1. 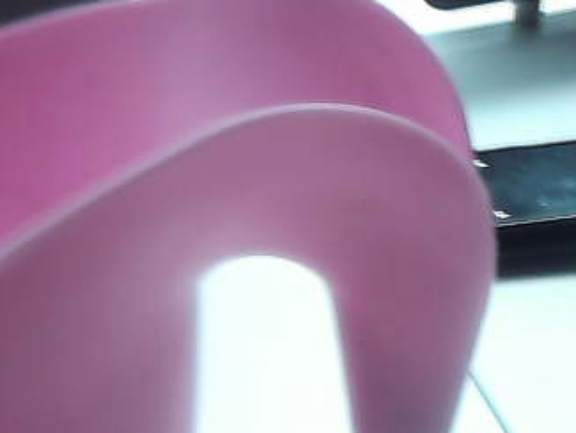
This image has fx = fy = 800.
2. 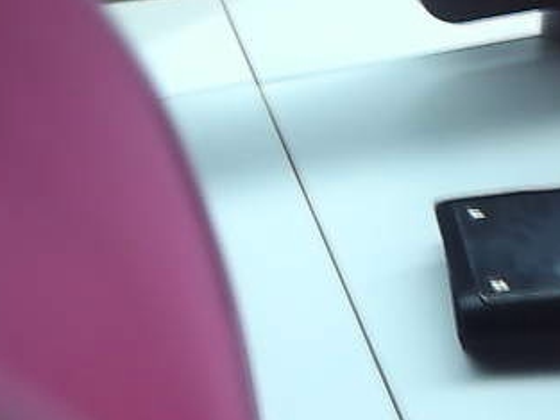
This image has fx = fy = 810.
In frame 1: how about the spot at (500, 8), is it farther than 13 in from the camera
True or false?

true

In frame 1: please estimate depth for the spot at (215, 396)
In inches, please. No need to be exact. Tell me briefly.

The depth is 14 in.

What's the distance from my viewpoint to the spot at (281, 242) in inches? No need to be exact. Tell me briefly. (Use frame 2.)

Its depth is about 15 in.

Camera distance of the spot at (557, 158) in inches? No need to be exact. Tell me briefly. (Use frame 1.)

About 17 in.

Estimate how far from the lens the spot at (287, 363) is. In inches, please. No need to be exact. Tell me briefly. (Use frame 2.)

Close to 12 in.

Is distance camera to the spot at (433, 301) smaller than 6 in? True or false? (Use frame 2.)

false

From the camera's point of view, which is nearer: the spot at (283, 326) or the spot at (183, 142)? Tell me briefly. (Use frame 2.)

Closer: the spot at (283, 326)

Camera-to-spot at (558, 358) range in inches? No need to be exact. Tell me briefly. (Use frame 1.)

Roughly 14 in from the viewpoint.

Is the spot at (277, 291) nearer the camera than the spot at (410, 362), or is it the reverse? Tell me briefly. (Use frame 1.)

The nearer one is the spot at (410, 362).

